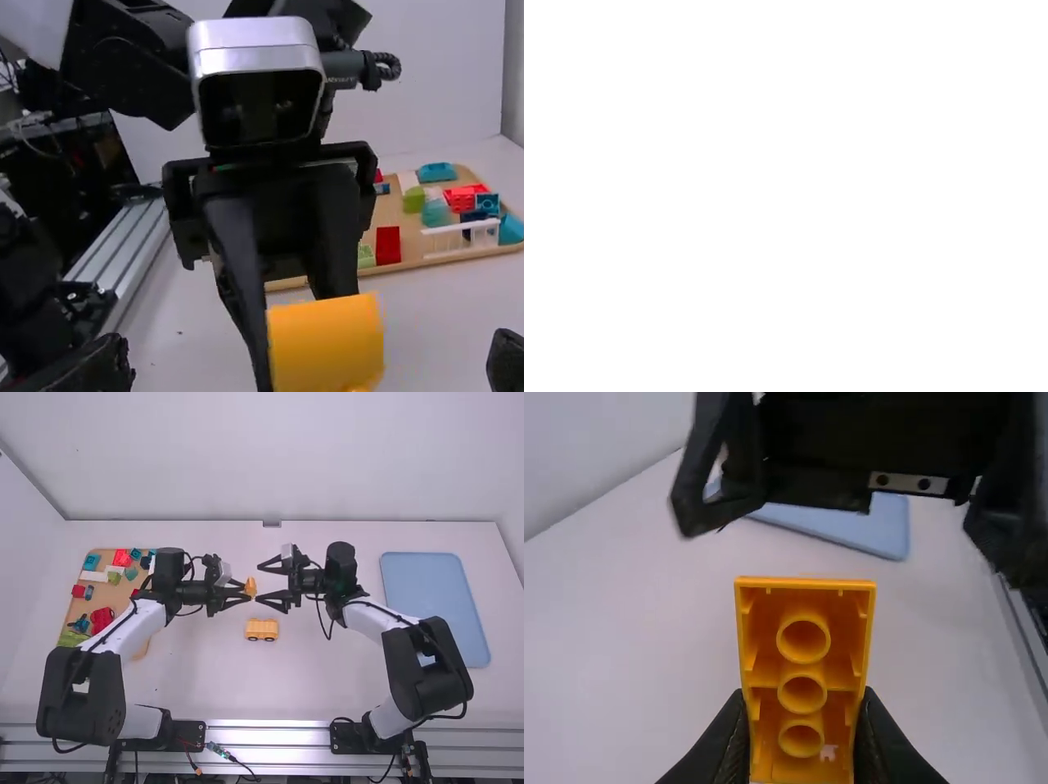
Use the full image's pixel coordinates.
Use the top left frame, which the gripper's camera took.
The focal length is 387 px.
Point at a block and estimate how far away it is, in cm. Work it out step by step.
Position in the image: (326, 350)
Edge pixels: (270, 372), (383, 358)
Size in pixels = sqrt((383 - 270)**2 + (372 - 358)**2) = 114 px
True size ~ 3.2 cm
Distance from the camera = focal length * true size / size in pixels = 387 * 3.2 / 114 = 10.9 cm
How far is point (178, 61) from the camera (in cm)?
21.8
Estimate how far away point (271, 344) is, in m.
0.10
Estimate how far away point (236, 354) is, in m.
0.42
